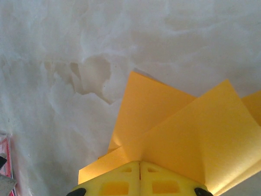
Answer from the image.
Looking at this wrist-camera photo, should the end effector go up or down to be pointed right at the paper at x=186, y=130?
Options: up | down
=> up
lateral delta fingertips to the paper at x=186, y=130
No need to be exact.
=> Right by 2 cm
